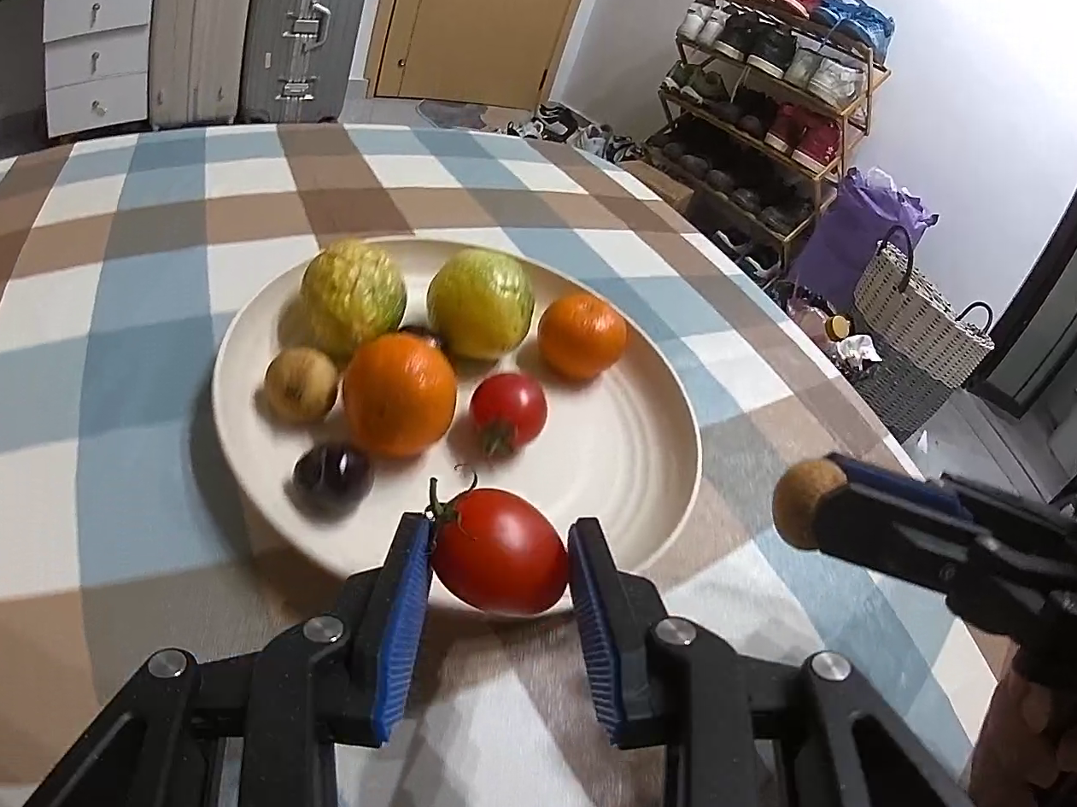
For a person facing the camera, which one is on their left, the small tomato at (x=508, y=410) or the small brown fruit at (x=301, y=396)?
a: the small tomato
b: the small brown fruit
a: the small tomato
If a hook dragged the dark plum at (x=333, y=472) horizontally until it lined up with the picture's centre, would it move left or right?
a: right
b: left
a: right
Under the convention that brightness falls off with distance from the lens in a depth image, which object shows up more brightly, the small brown fruit at (x=301, y=396) or the red tomato at (x=500, y=561)?
a: the small brown fruit
b: the red tomato
b: the red tomato
After turning this image 90 degrees to the right, is the small brown fruit at (x=301, y=396) in the bottom or top half?
a: top
b: bottom
a: top
If a line-scan sensor read this frame column by column starting from the right edge, which would it capture first, the red tomato at (x=500, y=561) or the dark plum at (x=333, y=472)?
a: the dark plum
b: the red tomato
b: the red tomato
